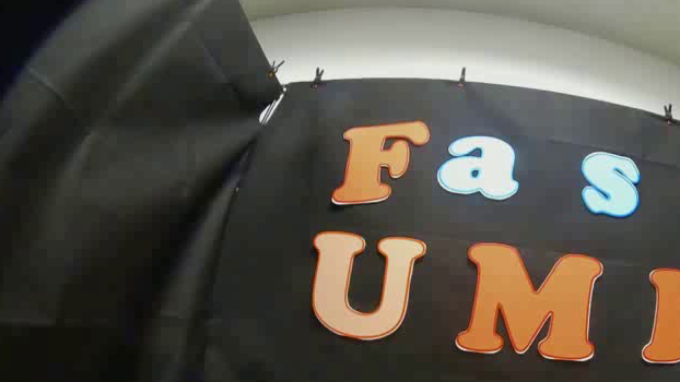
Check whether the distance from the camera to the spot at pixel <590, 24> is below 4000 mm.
yes
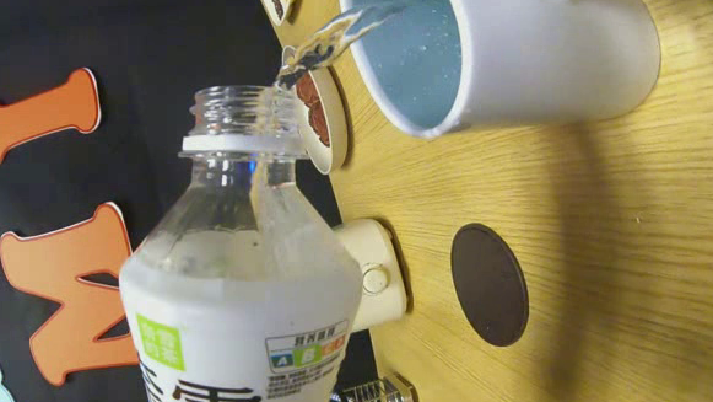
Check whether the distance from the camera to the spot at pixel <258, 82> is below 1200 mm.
yes
